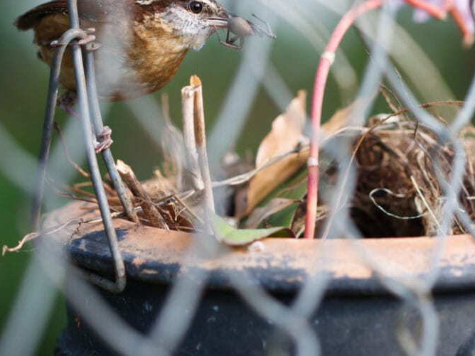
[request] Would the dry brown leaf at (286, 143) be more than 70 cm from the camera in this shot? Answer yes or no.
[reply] No.
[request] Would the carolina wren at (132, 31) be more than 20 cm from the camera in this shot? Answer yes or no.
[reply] Yes.
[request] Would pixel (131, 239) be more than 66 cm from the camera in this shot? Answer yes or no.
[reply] No.
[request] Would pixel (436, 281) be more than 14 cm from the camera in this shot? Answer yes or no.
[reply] Yes.
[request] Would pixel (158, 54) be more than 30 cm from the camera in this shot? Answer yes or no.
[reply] Yes.
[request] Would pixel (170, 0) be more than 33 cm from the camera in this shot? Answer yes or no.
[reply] Yes.
